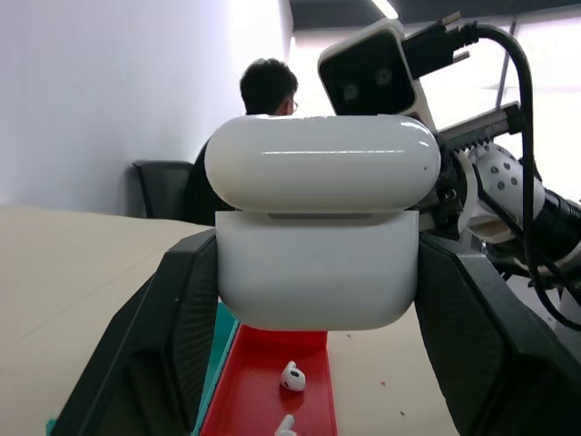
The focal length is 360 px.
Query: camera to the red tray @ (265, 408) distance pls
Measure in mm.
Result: about 260mm
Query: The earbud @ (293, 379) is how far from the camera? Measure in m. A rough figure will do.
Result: about 0.28m
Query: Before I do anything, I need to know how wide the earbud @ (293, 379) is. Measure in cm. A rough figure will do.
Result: about 2cm
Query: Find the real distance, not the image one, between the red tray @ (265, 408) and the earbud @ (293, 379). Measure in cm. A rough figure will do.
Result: about 3cm
